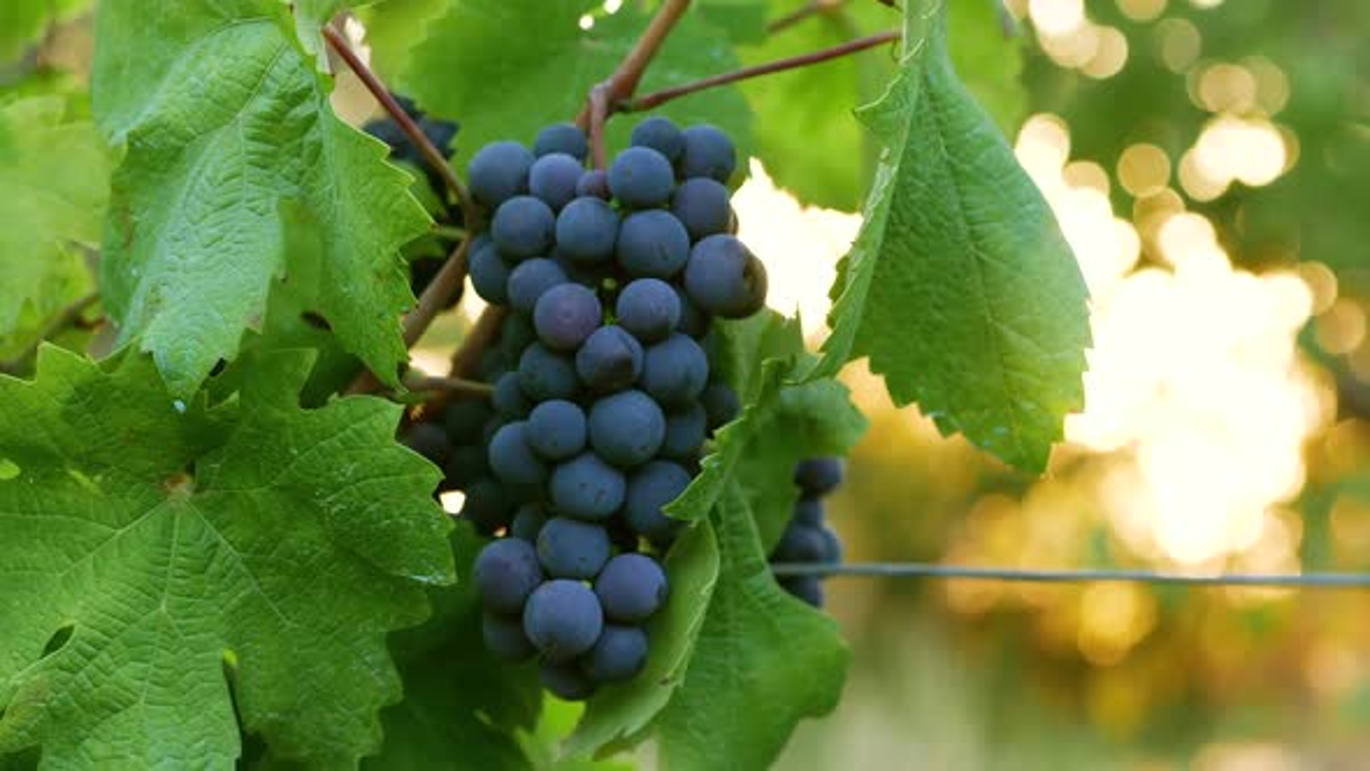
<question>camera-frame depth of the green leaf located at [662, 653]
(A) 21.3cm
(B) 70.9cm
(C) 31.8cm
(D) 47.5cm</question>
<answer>D</answer>
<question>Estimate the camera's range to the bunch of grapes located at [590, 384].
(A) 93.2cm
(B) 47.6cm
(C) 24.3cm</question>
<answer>B</answer>
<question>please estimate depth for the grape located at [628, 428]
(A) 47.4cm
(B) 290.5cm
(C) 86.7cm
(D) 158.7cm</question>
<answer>A</answer>
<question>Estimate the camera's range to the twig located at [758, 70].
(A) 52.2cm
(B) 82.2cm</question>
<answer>A</answer>
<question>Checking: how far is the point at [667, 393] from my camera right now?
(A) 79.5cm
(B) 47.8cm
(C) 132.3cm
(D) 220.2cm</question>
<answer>B</answer>
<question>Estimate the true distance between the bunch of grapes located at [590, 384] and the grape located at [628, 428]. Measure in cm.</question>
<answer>1.1cm</answer>
